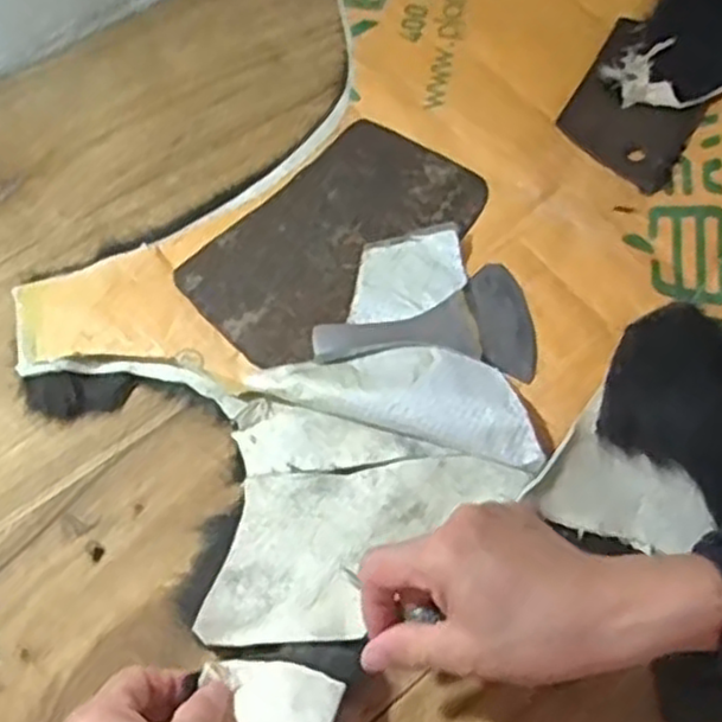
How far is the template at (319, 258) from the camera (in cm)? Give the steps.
Endpoints: (221, 334), (437, 154)
True size ≈ 19.5 cm
Size in the image = √((437 - 221)² + (334 - 154)²) = 281 px
Focal length ≈ 850 px
Distance = focal length · true size / size in the image = 850 · 19.5 / 281 = 59.0 cm
